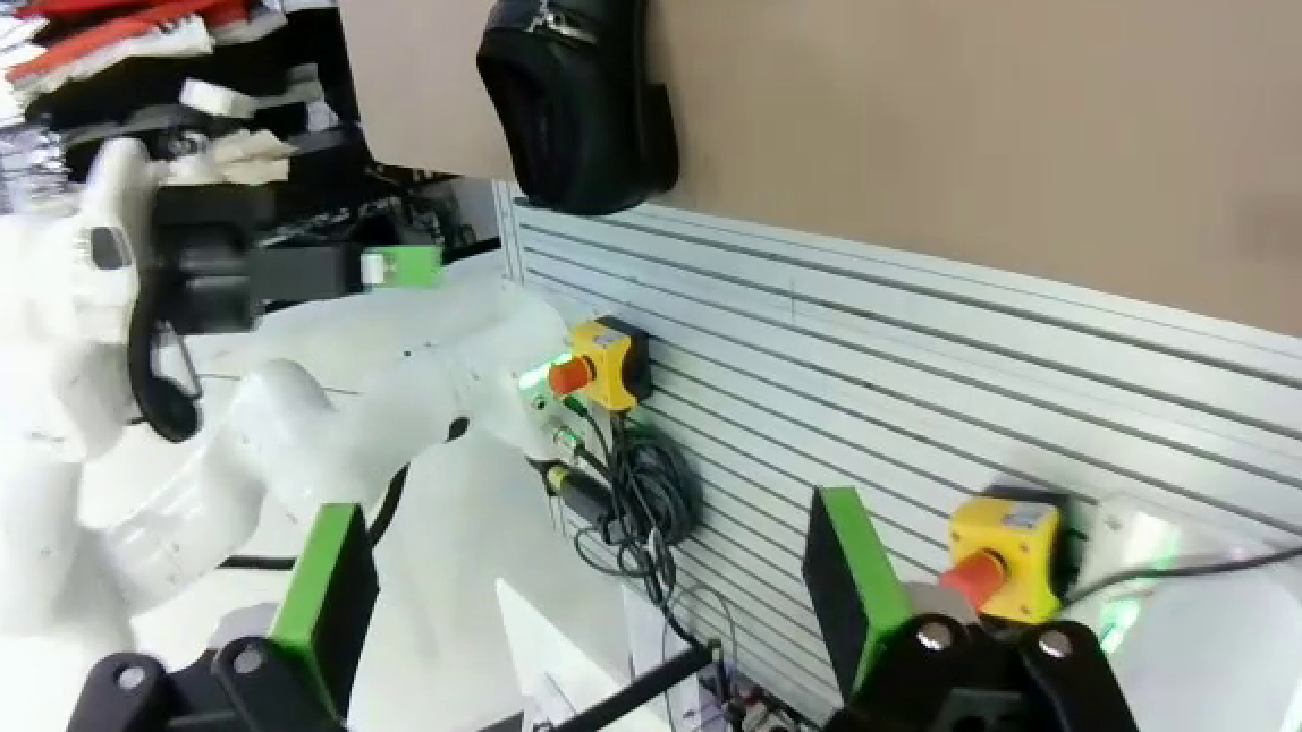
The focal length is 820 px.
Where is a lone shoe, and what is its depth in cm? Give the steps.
Pixel: (577, 16)
Endpoints: (485, 29), (648, 3)
Size in the image = √((648 - 485)² + (29 - 3)²) = 165 px
Actual size ≈ 10.5 cm
Distance = focal length × actual size / size in the image = 820 × 10.5 / 165 = 52.2 cm
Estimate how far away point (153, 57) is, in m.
1.762
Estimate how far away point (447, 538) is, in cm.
137.4
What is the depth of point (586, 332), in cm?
90.2
